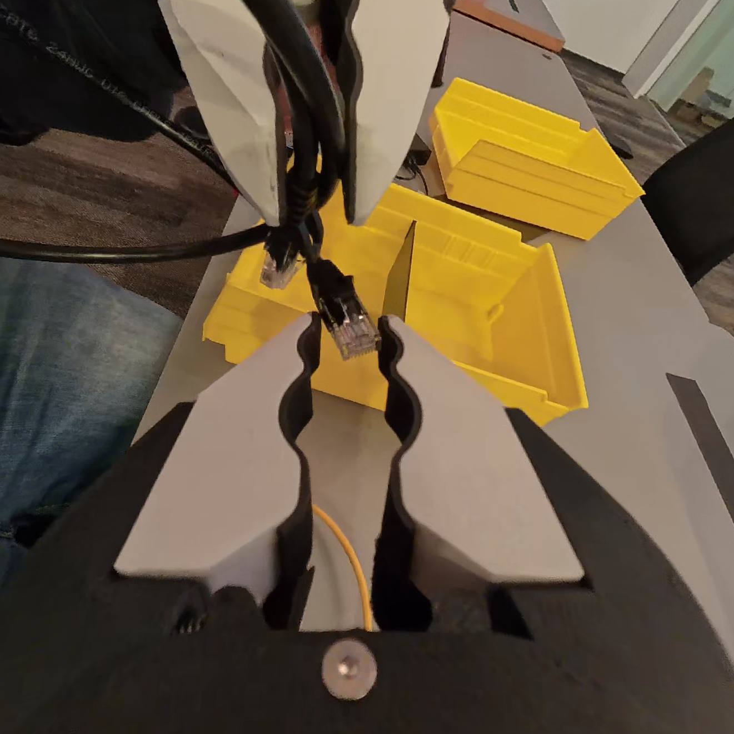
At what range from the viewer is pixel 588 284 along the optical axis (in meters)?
0.677

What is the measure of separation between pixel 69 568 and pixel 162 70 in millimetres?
262

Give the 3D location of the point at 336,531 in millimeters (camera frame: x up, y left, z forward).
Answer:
(-115, 22, 314)

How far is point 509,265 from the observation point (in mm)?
495

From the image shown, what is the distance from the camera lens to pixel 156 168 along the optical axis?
1.562 metres

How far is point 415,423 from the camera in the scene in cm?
9.2

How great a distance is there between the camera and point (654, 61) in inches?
165.61

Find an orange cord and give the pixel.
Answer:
[358,573]

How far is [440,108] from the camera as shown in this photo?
0.762 metres

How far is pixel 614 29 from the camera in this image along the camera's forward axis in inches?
166.70

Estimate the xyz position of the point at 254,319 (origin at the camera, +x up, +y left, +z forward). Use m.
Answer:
(0.035, 0.083, 0.323)

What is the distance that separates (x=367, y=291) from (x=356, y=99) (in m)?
0.388

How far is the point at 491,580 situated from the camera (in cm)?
6.4

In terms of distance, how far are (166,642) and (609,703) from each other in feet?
0.161

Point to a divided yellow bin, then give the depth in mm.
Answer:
[535, 336], 435 mm

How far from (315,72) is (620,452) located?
50.8cm
